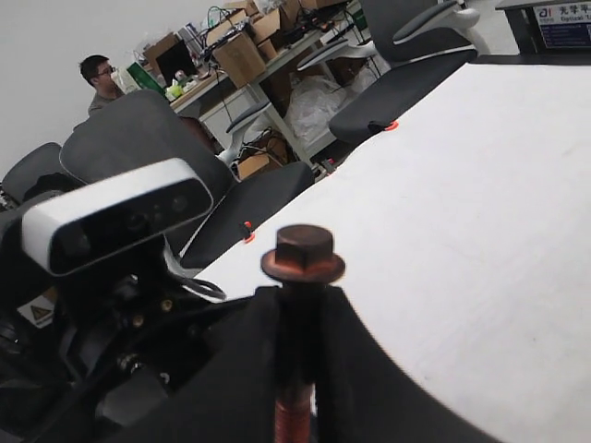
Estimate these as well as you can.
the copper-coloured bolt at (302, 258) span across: 0.6in
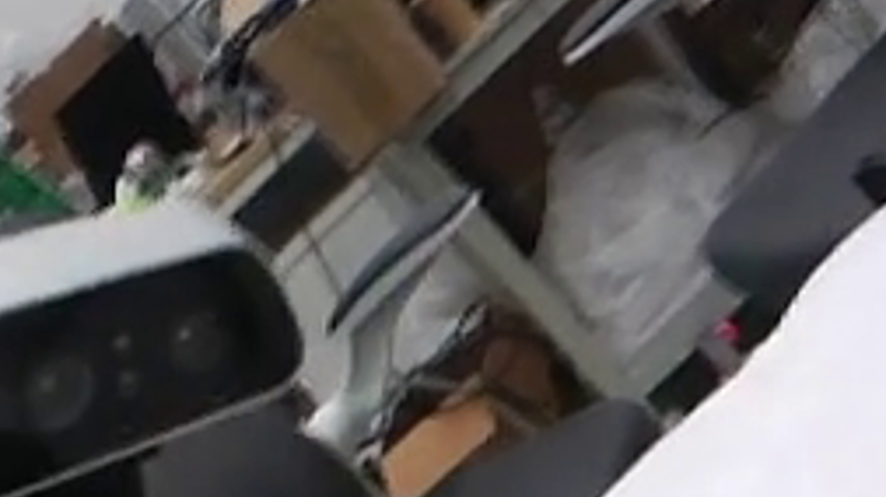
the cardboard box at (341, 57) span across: 8.6in
